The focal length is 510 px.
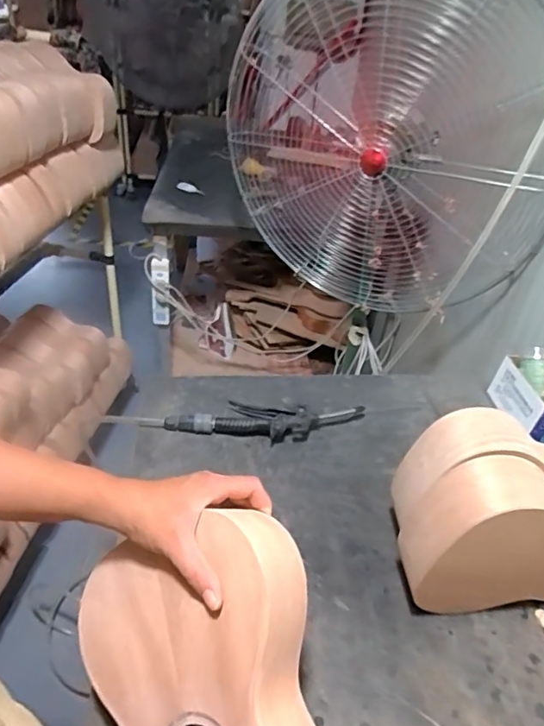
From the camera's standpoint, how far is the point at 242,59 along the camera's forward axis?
110.2cm

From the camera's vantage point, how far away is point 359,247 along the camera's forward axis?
49.05 inches

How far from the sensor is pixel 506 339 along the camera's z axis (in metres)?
1.240

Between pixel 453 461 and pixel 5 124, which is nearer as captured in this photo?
pixel 453 461

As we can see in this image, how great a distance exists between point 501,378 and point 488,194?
38.1 centimetres

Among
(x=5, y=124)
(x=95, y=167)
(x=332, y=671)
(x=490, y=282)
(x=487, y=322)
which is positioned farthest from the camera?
(x=95, y=167)

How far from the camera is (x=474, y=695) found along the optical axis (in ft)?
1.777

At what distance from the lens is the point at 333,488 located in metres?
0.751

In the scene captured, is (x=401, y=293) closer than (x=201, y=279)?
Yes

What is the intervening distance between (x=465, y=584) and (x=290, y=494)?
0.265 m

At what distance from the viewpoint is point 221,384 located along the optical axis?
92.8 centimetres

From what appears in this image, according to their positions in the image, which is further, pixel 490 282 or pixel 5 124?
pixel 490 282

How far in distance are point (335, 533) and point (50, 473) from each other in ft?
1.306

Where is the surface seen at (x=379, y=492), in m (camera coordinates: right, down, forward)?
(0.160, 0.192, 0.754)

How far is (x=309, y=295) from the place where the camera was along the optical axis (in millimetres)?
2007

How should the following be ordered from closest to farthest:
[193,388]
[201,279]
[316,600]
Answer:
[316,600] < [193,388] < [201,279]

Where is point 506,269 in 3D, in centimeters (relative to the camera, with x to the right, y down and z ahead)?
(51.9, -20.5, 111.2)

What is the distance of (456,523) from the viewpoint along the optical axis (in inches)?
20.63

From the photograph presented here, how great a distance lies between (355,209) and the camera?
116.9cm

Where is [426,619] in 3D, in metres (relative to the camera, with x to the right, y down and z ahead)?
(0.185, 0.306, 0.606)

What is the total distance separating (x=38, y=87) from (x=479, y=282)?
106.3 cm

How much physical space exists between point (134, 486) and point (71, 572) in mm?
972

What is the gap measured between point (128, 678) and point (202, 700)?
0.261 ft
